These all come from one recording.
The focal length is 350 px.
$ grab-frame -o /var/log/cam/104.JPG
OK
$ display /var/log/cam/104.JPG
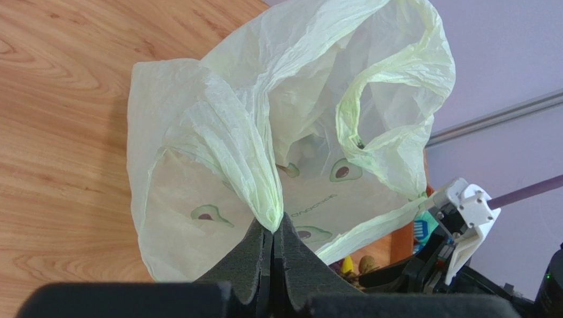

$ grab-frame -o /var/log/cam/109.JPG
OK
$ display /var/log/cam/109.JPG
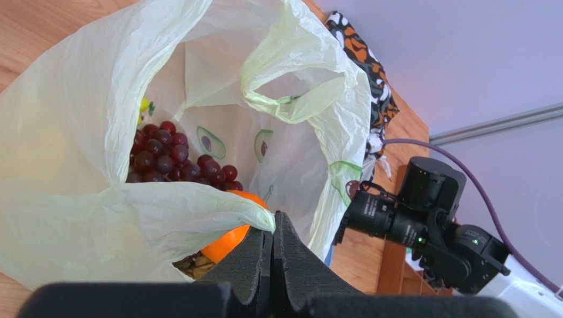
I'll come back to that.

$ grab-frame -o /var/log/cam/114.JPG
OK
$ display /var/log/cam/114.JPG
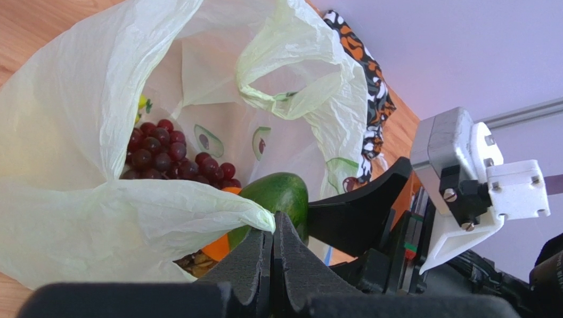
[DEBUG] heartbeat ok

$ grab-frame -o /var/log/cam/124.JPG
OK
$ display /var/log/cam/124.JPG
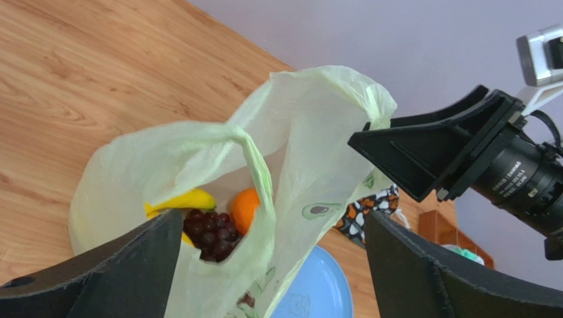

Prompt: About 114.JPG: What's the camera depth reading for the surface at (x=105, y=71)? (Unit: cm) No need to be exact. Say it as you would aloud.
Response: seventeen centimetres

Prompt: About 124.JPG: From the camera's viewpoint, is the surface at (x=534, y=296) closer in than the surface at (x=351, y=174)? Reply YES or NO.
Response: YES

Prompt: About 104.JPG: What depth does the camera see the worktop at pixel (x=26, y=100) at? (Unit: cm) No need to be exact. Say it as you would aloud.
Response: thirty-five centimetres

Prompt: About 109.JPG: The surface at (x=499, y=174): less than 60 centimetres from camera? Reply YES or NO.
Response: NO

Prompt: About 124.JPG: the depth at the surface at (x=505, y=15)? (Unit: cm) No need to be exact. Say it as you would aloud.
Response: sixty-five centimetres

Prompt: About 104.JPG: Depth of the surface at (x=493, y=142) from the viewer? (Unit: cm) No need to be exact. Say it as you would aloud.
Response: ninety-six centimetres

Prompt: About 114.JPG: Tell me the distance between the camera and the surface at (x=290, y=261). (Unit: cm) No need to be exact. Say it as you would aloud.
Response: nine centimetres

